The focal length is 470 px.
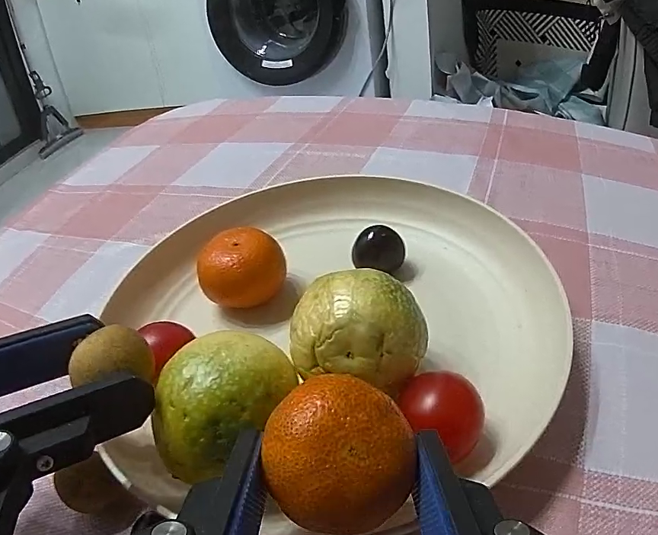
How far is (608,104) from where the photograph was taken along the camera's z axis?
125.3 cm

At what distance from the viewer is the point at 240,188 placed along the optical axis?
13.70 inches

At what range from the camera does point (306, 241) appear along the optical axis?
10.48 inches

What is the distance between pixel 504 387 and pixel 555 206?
0.163 meters

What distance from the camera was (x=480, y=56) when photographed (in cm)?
168.4

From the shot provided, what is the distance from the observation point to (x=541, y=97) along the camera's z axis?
4.888 feet

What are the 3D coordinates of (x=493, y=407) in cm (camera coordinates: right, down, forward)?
(6.3, 5.2, 16.6)

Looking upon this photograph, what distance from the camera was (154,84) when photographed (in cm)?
197.3

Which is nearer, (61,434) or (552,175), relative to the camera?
(61,434)

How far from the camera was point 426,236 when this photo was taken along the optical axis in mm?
251

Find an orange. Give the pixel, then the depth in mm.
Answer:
[340, 452], 99 mm

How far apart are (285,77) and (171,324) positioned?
4.892ft

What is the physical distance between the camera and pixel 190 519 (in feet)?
0.250

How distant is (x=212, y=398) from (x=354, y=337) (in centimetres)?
5.0

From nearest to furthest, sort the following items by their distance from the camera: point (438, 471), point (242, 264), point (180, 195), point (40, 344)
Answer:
point (438, 471)
point (40, 344)
point (242, 264)
point (180, 195)

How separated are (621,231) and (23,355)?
12.46 inches

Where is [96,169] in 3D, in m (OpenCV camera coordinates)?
(-0.243, -0.109, 0.443)

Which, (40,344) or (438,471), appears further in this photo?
(40,344)
